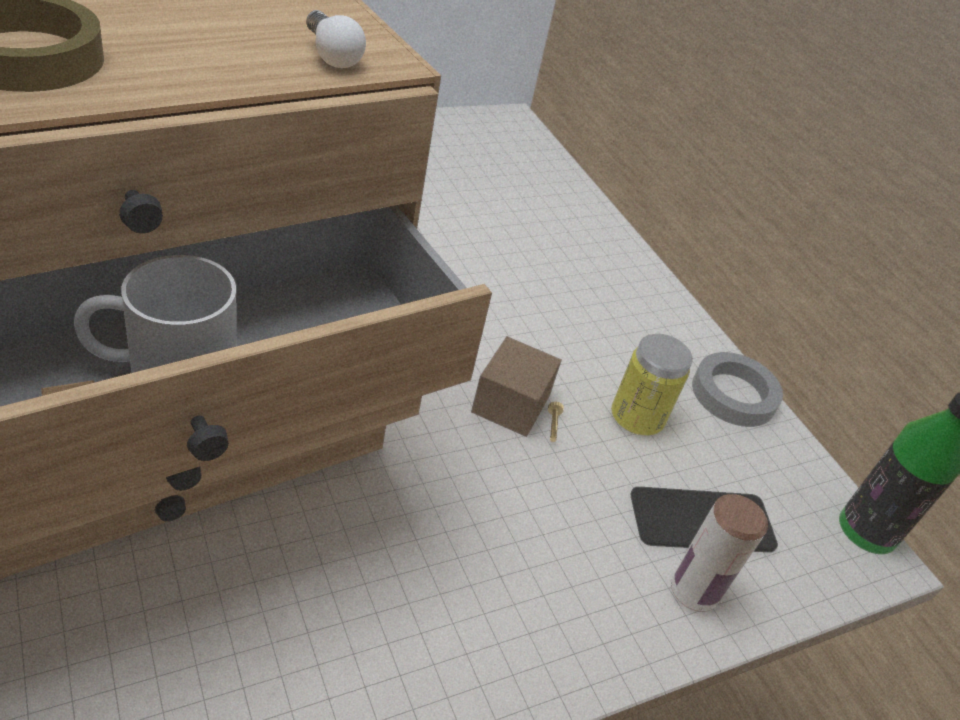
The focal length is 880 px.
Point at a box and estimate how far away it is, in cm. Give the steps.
Pixel: (515, 386)
Edge pixels: (498, 423), (531, 347)
Span in the image = √((531 − 498)² + (423 − 347)²) = 83 px
Physical span ≈ 9.9 cm
Distance from the camera = focal length × physical span ÷ span in the image = 880 × 9.9 ÷ 83 = 105.0 cm
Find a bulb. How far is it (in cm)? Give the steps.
Pixel: (337, 38)
Edge pixels: (316, 45), (360, 26)
Span in the image = √((360 − 316)² + (45 − 26)²) = 48 px
Physical span ≈ 3.5 cm
Distance from the camera = focal length × physical span ÷ span in the image = 880 × 3.5 ÷ 48 = 64.2 cm
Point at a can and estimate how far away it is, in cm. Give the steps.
Pixel: (718, 552)
Edge pixels: (695, 537), (741, 568)
Span in the image = √((741 − 695)² + (568 − 537)²) = 55 px
Physical span ≈ 5.0 cm
Distance from the camera = focal length × physical span ÷ span in the image = 880 × 5.0 ÷ 55 = 80.0 cm
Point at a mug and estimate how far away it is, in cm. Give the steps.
Pixel: (167, 300)
Edge pixels: (76, 333), (235, 292)
Span in the image = √((235 − 76)² + (333 − 292)²) = 164 px
Physical span ≈ 11.8 cm
Distance from the camera = focal length × physical span ÷ span in the image = 880 × 11.8 ÷ 164 = 63.3 cm
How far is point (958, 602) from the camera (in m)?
1.798
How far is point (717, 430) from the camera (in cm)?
110.4
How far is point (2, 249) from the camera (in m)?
0.580
